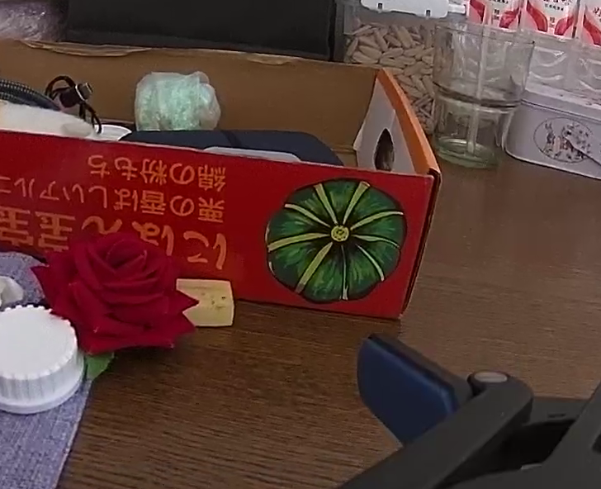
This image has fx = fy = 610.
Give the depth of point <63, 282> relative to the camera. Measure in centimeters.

22 cm

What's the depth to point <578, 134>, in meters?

0.51 m

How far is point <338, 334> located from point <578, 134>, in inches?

14 in

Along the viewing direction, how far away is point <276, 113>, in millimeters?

467 mm

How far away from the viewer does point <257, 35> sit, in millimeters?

532 mm

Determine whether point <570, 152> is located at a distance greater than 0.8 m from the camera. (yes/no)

no

